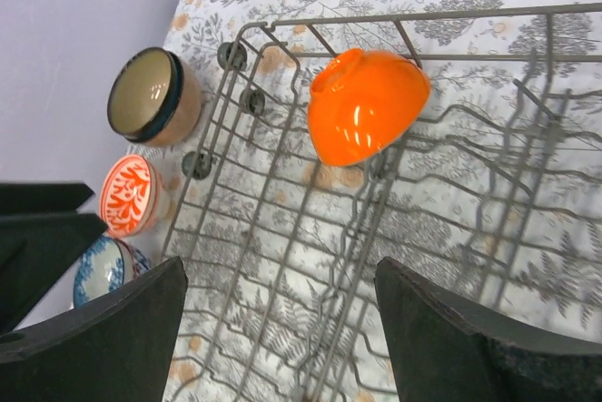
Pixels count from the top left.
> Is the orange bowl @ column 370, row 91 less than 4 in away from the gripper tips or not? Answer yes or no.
No
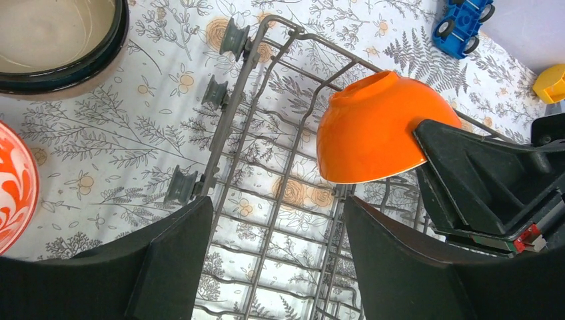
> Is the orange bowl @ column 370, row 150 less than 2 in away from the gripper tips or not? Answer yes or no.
No
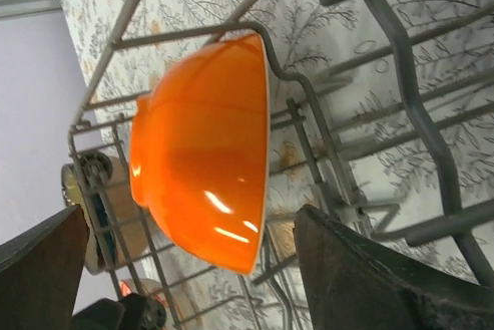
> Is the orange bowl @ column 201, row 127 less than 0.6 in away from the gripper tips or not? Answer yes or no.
No
